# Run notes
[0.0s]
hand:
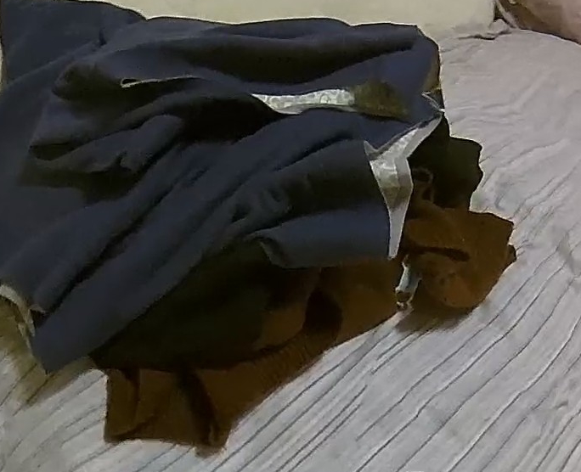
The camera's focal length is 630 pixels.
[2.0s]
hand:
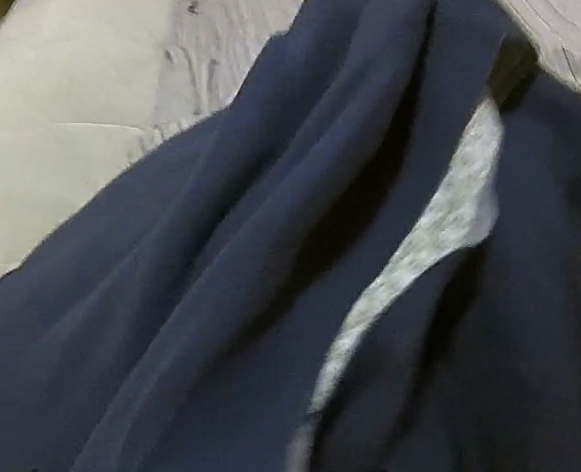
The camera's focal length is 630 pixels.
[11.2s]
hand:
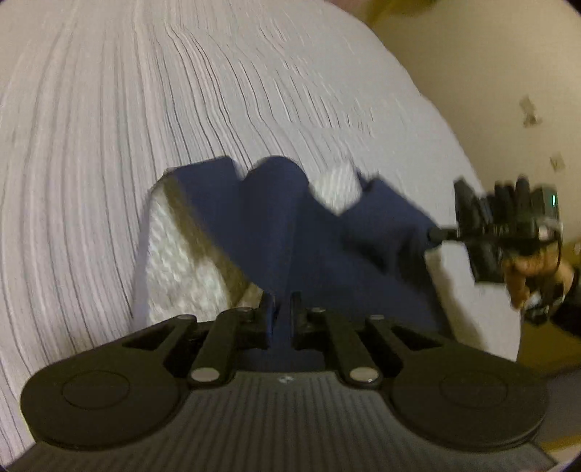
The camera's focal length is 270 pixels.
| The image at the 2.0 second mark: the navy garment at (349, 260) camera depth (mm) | 198 |
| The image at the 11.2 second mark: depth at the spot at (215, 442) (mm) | 42 |
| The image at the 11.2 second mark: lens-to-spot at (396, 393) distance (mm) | 54 |
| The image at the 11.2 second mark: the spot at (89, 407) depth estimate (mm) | 41 |
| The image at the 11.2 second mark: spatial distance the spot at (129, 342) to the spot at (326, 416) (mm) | 68 |
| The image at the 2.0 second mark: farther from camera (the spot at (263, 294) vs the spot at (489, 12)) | spot at (489, 12) |
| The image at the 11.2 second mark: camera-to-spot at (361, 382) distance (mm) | 61 |
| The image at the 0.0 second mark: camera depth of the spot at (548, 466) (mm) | 509 |
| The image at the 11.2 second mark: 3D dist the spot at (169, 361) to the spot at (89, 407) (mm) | 32 |
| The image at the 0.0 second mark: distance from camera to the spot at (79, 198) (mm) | 482 |
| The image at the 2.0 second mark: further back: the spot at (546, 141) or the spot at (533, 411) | spot at (546, 141) |
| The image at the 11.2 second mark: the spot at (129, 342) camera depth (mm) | 76 |
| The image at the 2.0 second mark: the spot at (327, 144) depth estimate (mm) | 202 |
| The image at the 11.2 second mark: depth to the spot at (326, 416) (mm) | 51 |
